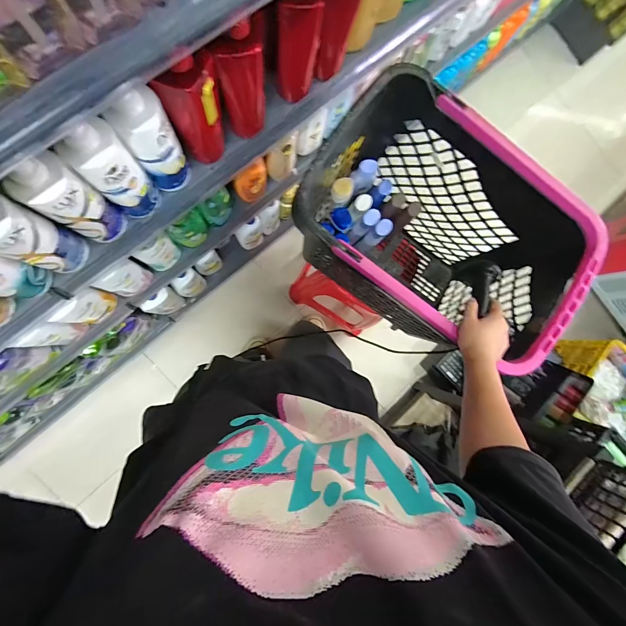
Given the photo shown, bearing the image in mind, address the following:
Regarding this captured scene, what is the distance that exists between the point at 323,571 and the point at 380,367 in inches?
48.78

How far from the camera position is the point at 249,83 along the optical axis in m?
0.58

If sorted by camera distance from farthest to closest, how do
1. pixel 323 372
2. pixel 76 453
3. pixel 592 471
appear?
1. pixel 76 453
2. pixel 592 471
3. pixel 323 372

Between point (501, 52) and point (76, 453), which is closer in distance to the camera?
point (76, 453)

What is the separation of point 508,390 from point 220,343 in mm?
1852

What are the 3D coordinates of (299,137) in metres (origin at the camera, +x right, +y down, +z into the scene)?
(-0.036, -0.476, 0.876)

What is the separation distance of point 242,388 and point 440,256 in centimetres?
82.4

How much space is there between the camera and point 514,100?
132.2 centimetres

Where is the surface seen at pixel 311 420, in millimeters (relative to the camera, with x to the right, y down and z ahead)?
(-2, 118, 356)

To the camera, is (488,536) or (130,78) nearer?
(488,536)

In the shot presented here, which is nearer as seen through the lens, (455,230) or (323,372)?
(323,372)

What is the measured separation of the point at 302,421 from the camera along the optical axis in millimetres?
359

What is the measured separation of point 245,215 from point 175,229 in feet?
0.94

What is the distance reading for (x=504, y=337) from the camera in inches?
22.47

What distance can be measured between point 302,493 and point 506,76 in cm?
166.7

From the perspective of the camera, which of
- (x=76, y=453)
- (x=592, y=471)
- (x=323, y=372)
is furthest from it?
(x=76, y=453)

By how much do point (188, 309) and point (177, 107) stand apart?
89.3cm

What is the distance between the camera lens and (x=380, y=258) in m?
1.03

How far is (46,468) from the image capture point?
1.20 meters

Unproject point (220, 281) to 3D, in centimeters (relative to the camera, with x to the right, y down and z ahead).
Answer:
(-37.2, -12.5, 130.0)

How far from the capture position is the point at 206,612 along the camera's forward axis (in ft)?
0.59

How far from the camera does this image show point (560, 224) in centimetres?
66.2

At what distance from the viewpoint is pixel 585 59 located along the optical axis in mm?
1536
